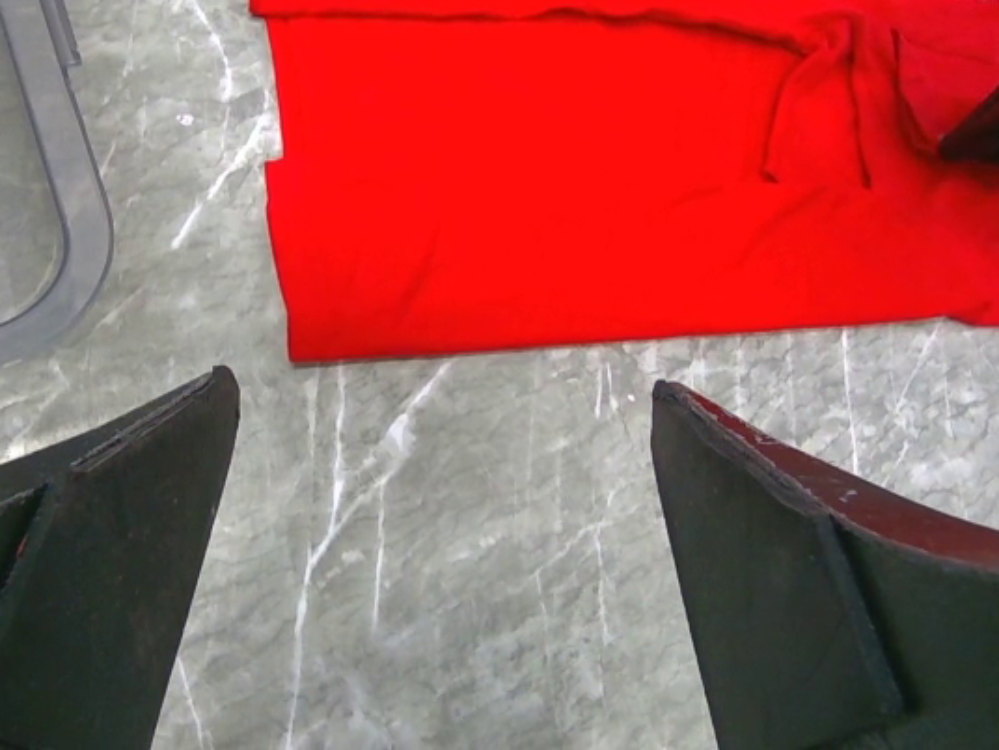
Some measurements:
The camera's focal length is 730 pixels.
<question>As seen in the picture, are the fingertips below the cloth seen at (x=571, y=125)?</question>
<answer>Yes.</answer>
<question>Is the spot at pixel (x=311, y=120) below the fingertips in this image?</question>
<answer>No.</answer>
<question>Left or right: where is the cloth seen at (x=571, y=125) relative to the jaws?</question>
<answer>Hmm, right.</answer>
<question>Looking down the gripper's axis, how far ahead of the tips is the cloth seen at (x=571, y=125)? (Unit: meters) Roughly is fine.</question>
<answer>About 0.26 meters, forward only.</answer>
